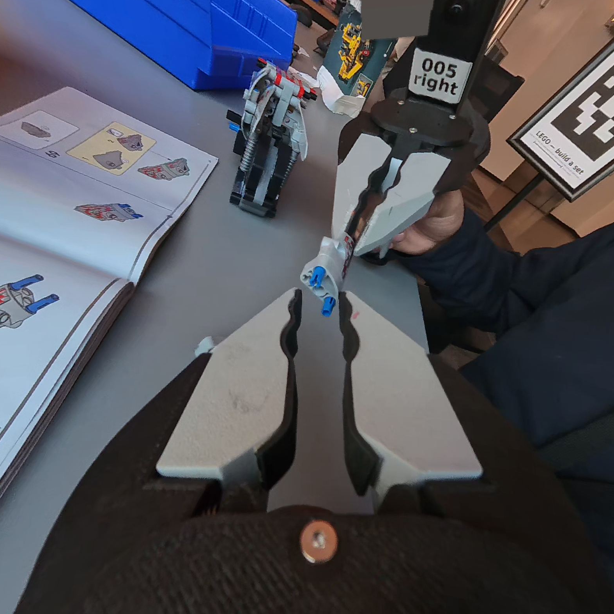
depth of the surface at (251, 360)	9.2 centimetres
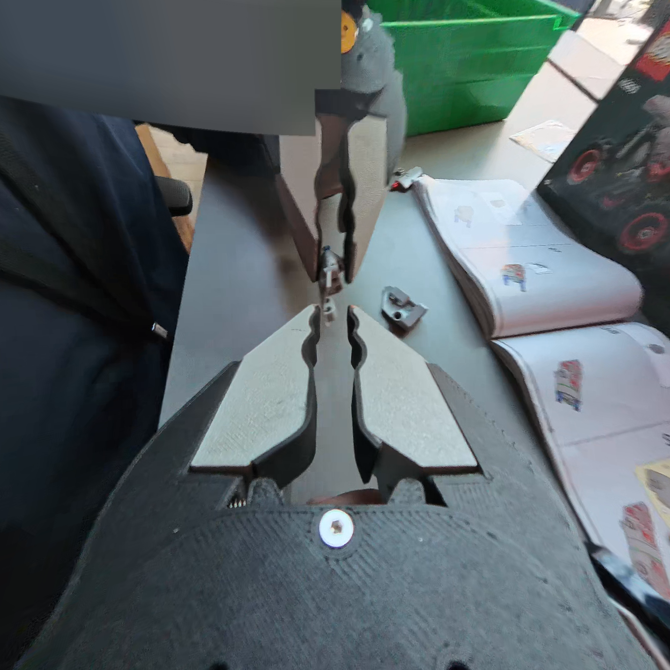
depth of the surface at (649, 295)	23.3 centimetres
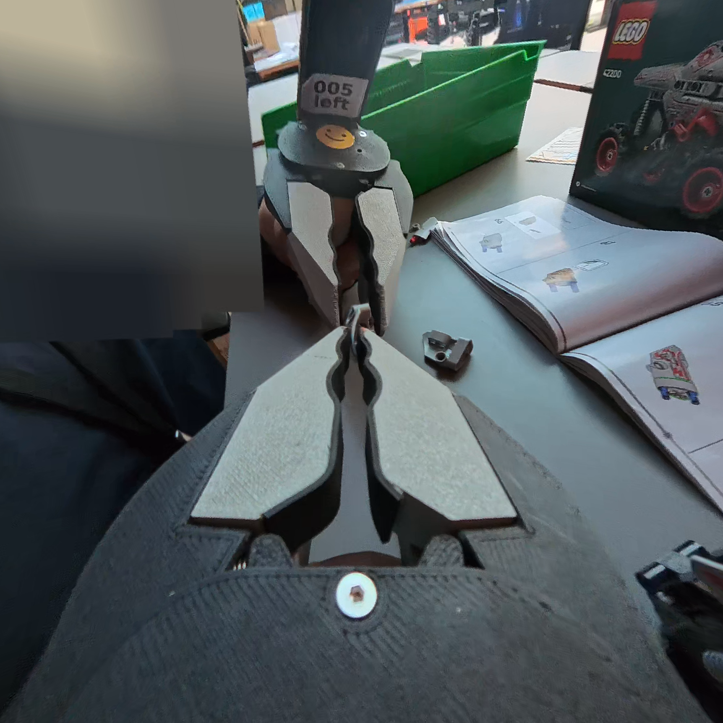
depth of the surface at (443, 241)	32.7 centimetres
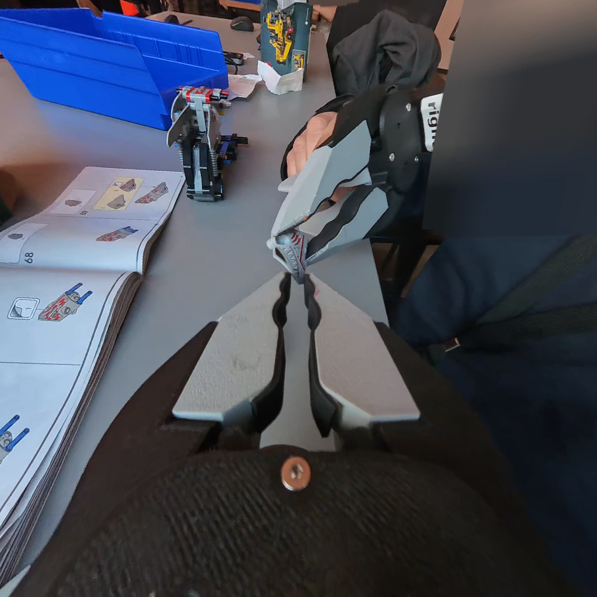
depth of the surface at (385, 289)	41.2 centimetres
